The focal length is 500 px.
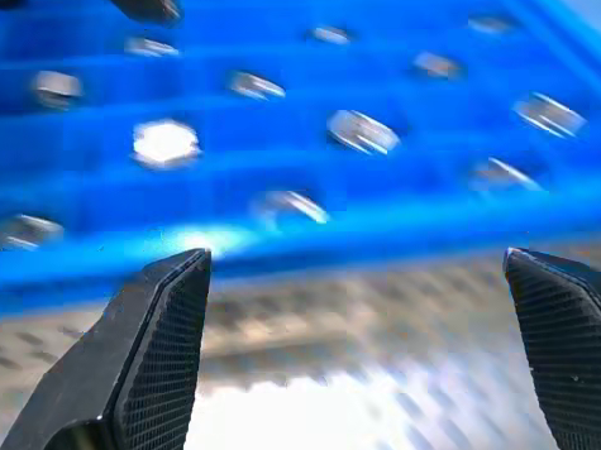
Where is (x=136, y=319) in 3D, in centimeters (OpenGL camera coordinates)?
(-2.4, -1.4, -7.3)

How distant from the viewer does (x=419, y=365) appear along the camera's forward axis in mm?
203

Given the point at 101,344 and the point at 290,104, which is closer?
the point at 101,344

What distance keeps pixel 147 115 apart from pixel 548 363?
208mm

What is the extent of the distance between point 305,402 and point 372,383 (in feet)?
0.091

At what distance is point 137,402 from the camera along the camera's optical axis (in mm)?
65

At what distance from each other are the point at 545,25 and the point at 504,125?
0.097 metres

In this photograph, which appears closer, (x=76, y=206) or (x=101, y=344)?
(x=101, y=344)

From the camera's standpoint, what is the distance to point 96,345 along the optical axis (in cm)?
6.9

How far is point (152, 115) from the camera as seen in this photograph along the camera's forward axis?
0.793 ft

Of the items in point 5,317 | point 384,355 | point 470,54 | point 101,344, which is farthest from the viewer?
point 470,54

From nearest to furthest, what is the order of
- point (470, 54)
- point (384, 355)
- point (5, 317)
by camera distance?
point (5, 317) < point (384, 355) < point (470, 54)

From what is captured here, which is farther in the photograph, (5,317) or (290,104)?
(290,104)

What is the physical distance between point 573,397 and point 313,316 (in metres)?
0.127

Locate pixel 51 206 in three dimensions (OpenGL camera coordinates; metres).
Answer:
(-0.104, 0.008, -0.209)

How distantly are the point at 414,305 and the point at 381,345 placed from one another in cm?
2.2

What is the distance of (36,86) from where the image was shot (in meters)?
0.250

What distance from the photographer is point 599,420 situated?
7.2 cm

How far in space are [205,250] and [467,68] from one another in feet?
0.773

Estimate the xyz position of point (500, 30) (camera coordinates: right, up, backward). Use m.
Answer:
(0.129, 0.125, -0.318)

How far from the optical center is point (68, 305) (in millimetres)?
163

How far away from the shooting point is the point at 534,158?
24.4cm

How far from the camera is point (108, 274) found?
158 mm
